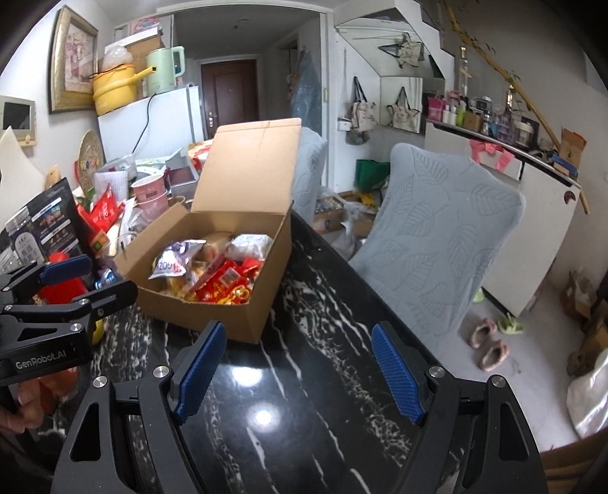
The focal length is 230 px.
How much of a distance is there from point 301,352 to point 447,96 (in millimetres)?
1949

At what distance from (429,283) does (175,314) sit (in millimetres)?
598

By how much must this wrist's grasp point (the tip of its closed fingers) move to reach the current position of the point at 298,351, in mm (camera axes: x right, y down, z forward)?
(-2, 91, 179)

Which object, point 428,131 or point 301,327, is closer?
point 301,327

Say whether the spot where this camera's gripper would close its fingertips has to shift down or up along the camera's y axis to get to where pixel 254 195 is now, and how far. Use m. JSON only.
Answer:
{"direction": "up", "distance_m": 0.168}

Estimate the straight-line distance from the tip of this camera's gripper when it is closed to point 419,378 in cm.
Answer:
7.3

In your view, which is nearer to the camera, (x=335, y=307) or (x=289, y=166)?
(x=335, y=307)

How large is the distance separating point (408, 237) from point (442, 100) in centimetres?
132.3

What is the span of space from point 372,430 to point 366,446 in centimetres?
2.2

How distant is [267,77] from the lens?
8.980ft

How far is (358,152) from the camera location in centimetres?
205.2

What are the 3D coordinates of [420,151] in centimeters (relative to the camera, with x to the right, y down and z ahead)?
(36.8, -32.8, 58.9)

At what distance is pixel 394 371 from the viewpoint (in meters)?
0.087

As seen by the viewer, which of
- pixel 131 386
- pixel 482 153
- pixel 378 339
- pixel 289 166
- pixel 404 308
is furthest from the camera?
pixel 482 153

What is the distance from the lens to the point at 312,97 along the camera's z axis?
5.708 feet

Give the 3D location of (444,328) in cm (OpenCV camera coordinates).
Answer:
(38.8, 18.4, 52.0)

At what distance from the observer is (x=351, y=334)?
0.328 metres

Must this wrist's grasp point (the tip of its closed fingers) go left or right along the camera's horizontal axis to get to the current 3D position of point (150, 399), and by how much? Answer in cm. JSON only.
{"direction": "left", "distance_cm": 5.2}

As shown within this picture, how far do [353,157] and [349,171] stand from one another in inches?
5.70

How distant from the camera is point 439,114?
1.173m

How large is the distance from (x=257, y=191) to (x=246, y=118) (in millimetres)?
3624

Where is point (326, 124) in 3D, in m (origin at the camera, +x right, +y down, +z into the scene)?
(0.233, -1.155, 1.761)

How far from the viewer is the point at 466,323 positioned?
1115 mm

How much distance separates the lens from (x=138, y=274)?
0.338m

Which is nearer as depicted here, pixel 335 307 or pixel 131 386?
pixel 131 386

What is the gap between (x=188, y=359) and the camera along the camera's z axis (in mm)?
81

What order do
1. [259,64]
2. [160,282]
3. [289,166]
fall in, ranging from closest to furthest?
[160,282] → [289,166] → [259,64]
